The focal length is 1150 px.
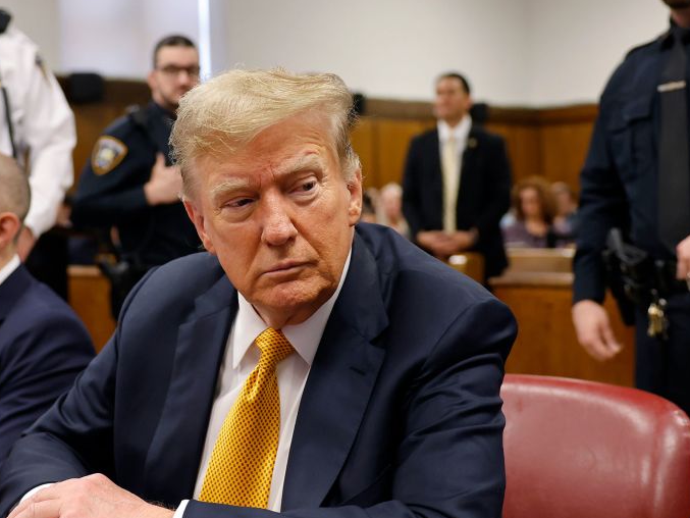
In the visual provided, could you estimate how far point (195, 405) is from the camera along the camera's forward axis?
4.99 feet

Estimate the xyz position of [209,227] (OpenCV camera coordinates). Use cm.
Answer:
(-18, -4, 150)

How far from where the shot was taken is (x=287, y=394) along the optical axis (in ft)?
4.93

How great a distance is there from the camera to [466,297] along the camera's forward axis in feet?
4.78

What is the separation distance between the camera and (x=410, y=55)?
11.7 m

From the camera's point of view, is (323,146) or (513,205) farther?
(513,205)

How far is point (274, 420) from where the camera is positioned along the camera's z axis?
58.1 inches

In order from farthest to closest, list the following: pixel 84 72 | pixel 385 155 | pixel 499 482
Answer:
pixel 385 155, pixel 84 72, pixel 499 482

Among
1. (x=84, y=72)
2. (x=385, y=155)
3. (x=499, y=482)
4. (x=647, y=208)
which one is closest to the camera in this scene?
(x=499, y=482)

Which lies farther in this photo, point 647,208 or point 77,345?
point 647,208

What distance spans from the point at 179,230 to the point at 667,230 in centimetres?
176

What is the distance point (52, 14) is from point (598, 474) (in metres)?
7.88

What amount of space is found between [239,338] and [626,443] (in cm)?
54

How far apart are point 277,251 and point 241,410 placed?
0.69ft

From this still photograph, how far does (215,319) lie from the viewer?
1588mm

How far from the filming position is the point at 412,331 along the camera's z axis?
1444 mm

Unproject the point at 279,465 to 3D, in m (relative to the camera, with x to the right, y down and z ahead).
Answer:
(-0.08, 0.26, 1.45)

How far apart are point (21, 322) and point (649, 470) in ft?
4.29

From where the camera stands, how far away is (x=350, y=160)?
1.54 metres

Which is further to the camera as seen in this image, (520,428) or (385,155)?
(385,155)

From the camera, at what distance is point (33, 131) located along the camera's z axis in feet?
11.4

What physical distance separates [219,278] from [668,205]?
5.19ft

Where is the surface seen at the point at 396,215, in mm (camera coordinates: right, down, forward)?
(412, -344, 9137)
